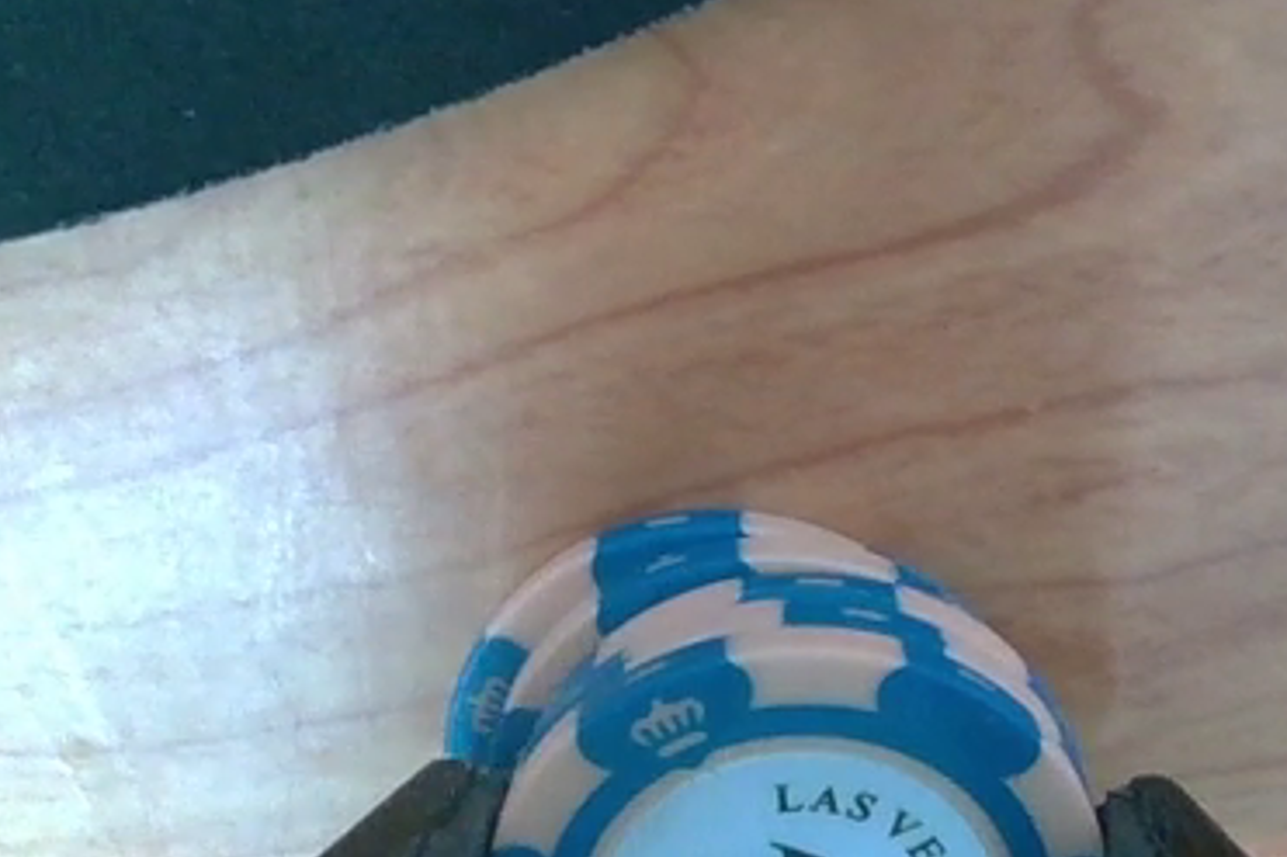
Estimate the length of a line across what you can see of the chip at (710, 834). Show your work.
Actual size ≈ 3.6 cm
Endpoints: (497, 834), (1097, 834)
Size in pixels = 1097 - 497 = 600 px
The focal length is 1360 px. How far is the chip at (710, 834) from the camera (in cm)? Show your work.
Distance from the camera = focal length · actual size / size in pixels = 1360 · 3.6 / 600 = 8.2 cm
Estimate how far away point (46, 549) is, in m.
0.10
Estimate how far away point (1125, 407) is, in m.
0.09
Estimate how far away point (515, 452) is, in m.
0.09
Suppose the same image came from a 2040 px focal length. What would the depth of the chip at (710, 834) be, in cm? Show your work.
Distance from the camera = focal length · actual size / size in pixels = 2040 · 3.6 / 600 = 12.2 cm
